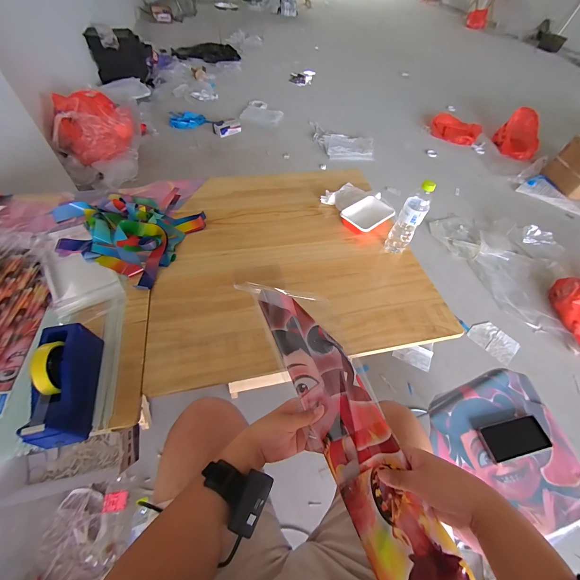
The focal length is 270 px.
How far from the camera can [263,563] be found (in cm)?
40.4

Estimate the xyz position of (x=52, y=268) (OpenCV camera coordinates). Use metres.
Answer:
(-0.685, -0.063, 0.781)

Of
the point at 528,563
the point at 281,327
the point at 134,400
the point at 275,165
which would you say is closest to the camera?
the point at 528,563

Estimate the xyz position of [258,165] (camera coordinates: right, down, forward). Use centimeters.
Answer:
(-24.8, -97.0, 210.7)

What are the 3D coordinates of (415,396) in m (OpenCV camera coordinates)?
(0.511, 0.436, 1.107)

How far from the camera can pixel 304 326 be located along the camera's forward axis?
0.48 m

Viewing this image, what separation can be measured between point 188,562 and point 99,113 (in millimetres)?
2578

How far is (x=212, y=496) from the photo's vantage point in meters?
0.38

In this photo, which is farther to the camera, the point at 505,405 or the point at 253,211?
the point at 253,211

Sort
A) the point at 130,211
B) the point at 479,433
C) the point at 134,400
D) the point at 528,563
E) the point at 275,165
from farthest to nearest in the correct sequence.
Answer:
1. the point at 275,165
2. the point at 130,211
3. the point at 479,433
4. the point at 134,400
5. the point at 528,563

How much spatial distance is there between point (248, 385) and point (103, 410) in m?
0.57

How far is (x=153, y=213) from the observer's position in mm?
854

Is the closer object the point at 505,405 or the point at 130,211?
the point at 505,405

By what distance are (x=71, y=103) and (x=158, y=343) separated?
2441 millimetres

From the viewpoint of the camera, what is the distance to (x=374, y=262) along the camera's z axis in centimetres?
82.7

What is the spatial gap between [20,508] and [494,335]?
206.7 cm

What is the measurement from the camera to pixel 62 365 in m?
0.51

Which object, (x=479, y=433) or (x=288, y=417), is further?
(x=479, y=433)

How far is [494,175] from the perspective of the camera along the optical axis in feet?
6.92

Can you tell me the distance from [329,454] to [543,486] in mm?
566

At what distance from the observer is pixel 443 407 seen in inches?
27.12

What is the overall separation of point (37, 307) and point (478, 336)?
166.3cm

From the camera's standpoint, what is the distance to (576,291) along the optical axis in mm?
1316
